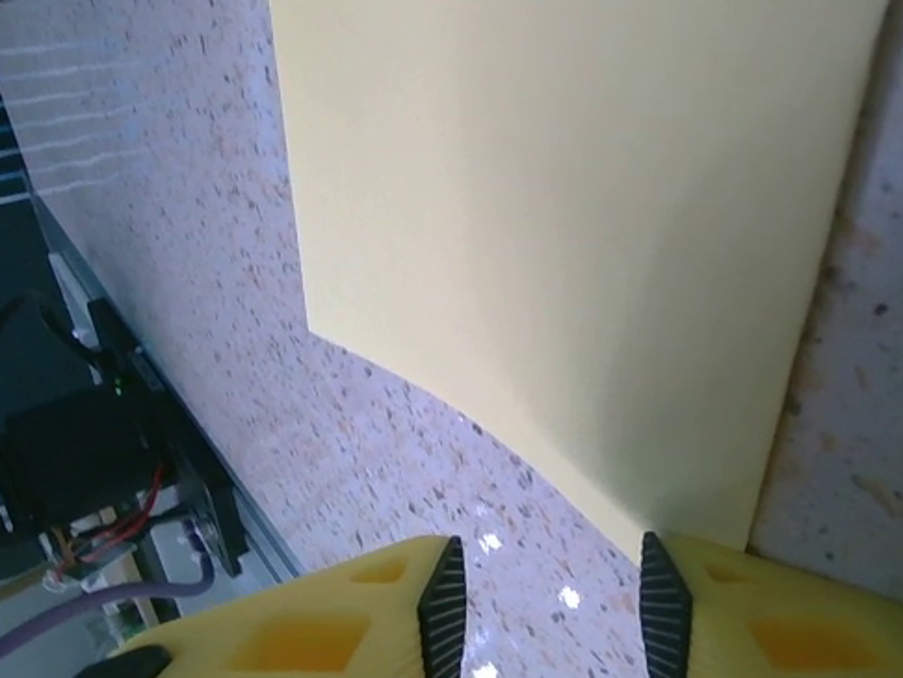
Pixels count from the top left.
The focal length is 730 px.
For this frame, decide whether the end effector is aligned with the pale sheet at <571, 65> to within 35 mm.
no

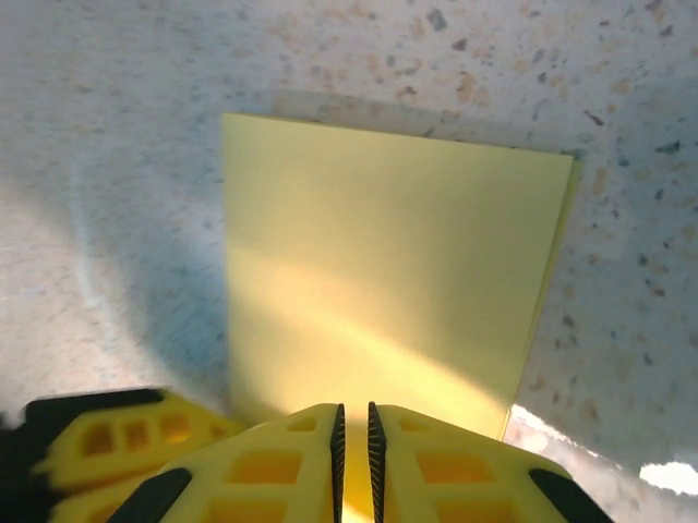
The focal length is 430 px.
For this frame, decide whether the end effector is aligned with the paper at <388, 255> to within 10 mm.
no

